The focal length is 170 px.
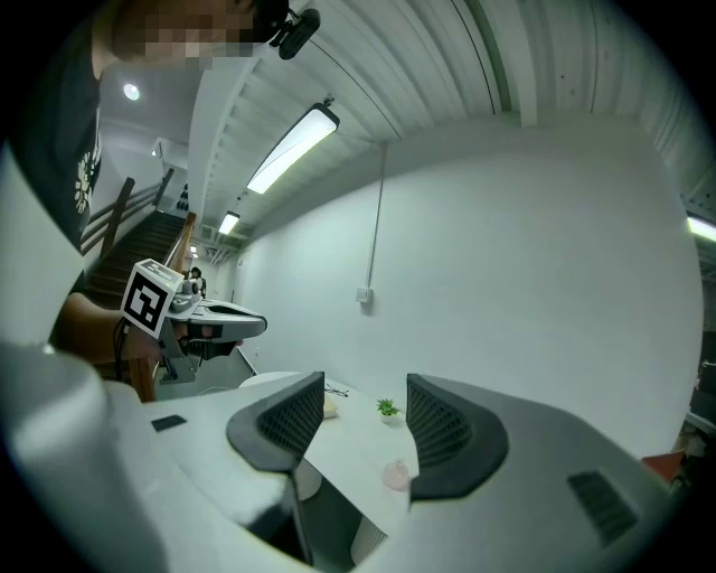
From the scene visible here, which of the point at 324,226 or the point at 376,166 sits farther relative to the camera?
the point at 324,226

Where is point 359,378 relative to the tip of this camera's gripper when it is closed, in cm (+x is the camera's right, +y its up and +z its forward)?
(0.9, -49.8, 85.5)

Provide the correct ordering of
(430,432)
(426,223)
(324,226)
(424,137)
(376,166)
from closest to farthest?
1. (430,432)
2. (426,223)
3. (424,137)
4. (376,166)
5. (324,226)

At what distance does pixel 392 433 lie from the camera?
1.898 ft

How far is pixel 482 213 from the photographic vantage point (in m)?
0.678

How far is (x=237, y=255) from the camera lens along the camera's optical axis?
390.8 cm

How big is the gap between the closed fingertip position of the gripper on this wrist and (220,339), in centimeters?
19.3

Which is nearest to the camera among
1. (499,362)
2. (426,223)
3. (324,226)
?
(499,362)

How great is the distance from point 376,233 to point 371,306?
0.477 metres

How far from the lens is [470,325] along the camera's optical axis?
65.5 centimetres

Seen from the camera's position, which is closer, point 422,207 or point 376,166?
point 422,207

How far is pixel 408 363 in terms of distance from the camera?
797 mm

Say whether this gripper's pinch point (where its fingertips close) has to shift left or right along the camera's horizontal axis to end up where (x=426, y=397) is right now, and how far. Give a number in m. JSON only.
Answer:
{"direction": "right", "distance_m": 0.046}

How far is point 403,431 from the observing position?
59.6cm

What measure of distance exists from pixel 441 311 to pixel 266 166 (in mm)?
1623

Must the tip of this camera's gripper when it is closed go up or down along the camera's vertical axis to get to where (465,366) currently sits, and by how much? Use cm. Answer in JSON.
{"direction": "down", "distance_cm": 28.8}

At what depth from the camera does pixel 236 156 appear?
4.274 ft

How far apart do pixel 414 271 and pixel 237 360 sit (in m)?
3.268

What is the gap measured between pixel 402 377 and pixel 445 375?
226mm

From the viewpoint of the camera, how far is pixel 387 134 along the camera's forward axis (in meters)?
1.088

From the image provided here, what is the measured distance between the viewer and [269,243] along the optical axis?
7.714 ft

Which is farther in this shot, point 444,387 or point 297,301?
point 297,301

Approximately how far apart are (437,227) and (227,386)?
9.481 feet

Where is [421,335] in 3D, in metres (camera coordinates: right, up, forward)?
(0.306, -0.229, 0.790)

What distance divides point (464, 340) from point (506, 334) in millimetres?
180

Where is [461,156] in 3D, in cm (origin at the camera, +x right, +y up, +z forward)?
(61.3, 79.8, 76.4)

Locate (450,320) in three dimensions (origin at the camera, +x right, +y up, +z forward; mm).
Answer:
(419, -146, 716)
